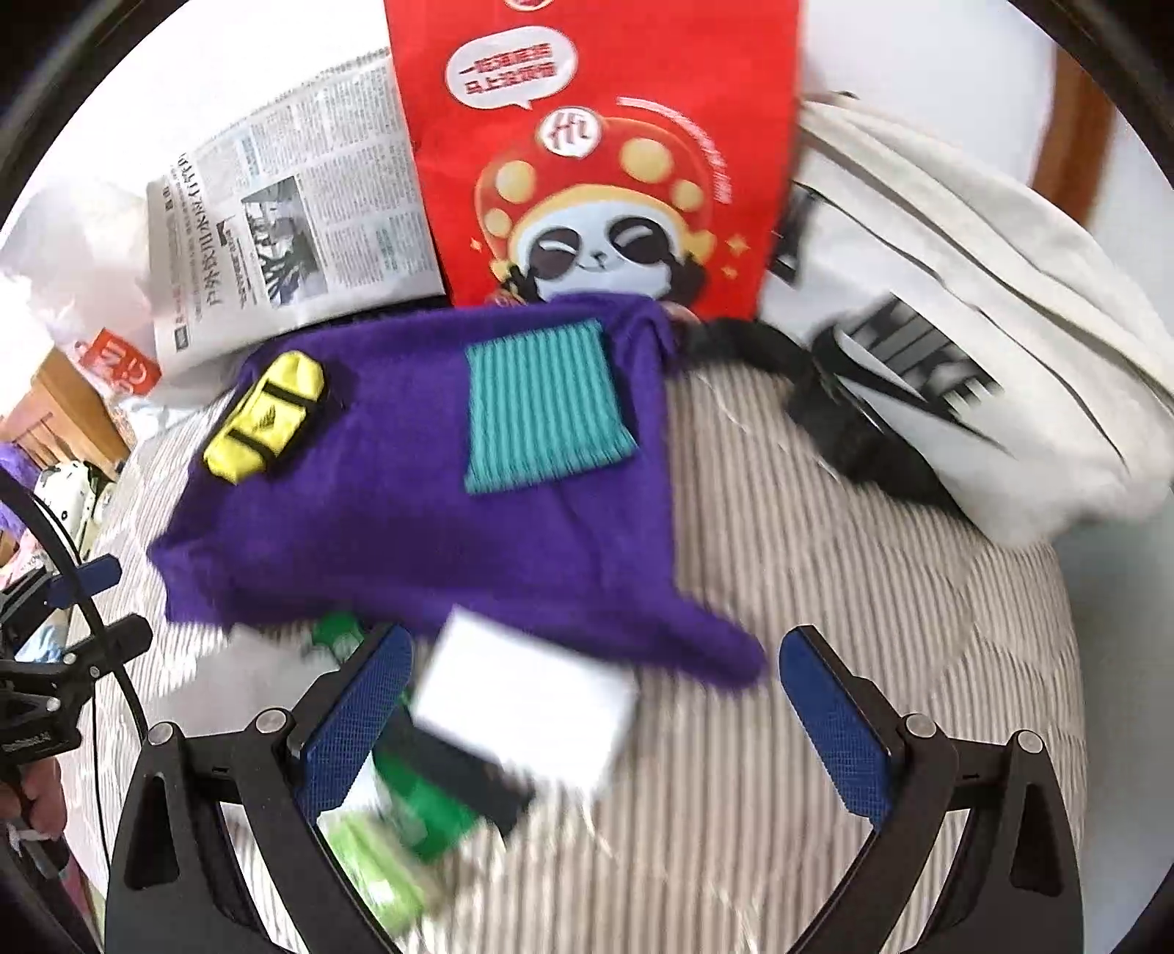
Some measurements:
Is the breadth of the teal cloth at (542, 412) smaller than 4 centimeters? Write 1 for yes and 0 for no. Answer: 0
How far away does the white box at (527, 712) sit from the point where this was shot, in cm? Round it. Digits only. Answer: 16
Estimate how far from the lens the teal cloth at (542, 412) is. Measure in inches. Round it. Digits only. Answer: 10
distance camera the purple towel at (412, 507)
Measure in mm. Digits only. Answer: 247
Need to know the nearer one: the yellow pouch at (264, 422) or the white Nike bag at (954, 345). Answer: white Nike bag
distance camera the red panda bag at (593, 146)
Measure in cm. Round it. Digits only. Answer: 20
